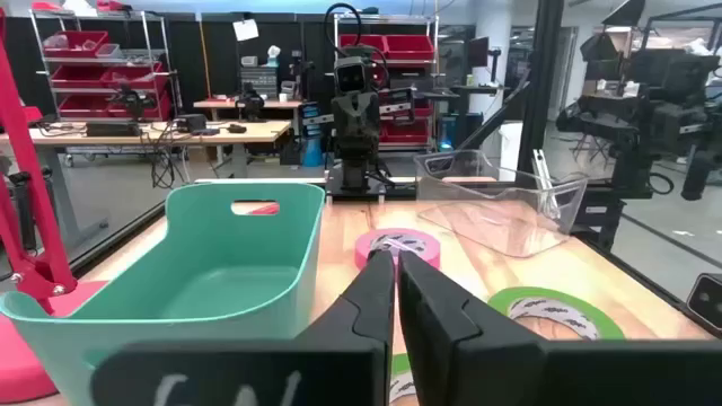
Q: In the wrist camera image, what side-to-side and up-down translation aligns the tool tip with the green tape roll @ (527, 298)? A rough figure will do.
A: 16 cm right; 17 cm down.
Q: fingers -> the teal bin @ (219, 285): lateral, vertical, depth? A rough figure will do.
A: 19 cm left; 19 cm down; 29 cm forward.
Q: How far ahead along the tool axis is the green tape roll @ (527, 298) from the TCP? A rough figure will do.
A: 24 cm.
